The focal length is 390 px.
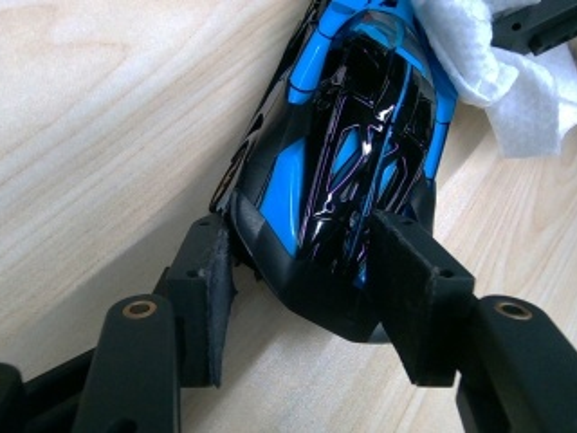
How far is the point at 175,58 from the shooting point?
13.1 cm

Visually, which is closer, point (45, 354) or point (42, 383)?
point (42, 383)

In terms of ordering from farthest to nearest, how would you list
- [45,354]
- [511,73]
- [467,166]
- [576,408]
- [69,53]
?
[467,166], [511,73], [69,53], [45,354], [576,408]

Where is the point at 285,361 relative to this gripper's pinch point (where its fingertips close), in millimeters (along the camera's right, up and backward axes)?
(-4, -37, -7)

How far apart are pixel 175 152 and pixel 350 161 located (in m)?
0.057

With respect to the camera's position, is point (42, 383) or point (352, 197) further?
point (352, 197)

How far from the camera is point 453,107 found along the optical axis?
0.152 m

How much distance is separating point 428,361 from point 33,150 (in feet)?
0.363

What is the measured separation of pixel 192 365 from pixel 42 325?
0.050 m

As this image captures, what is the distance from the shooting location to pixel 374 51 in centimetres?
11.1

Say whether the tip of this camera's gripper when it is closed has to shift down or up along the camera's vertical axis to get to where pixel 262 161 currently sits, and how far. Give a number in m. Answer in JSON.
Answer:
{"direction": "up", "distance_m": 0.020}

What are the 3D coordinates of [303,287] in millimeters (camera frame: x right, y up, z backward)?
(3, -16, -88)

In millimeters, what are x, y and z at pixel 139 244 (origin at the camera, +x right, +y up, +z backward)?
(-43, -8, -110)

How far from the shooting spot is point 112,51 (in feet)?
0.397

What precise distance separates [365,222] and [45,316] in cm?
8.4

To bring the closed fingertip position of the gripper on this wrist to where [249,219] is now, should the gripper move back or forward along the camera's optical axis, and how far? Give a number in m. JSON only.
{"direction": "back", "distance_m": 0.027}

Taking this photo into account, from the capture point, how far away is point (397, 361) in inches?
5.48

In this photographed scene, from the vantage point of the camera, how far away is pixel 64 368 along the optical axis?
0.200 ft

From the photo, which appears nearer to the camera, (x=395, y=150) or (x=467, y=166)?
(x=395, y=150)

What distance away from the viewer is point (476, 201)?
0.589 ft

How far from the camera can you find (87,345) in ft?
0.322

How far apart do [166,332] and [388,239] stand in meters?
0.049

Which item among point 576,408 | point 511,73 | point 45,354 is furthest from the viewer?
point 511,73

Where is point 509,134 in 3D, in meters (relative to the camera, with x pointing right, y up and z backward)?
(0.088, 0.033, -0.160)

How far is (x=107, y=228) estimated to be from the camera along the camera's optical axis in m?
0.108

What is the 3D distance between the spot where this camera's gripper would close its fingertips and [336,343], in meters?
0.040

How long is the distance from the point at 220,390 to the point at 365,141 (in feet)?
0.260
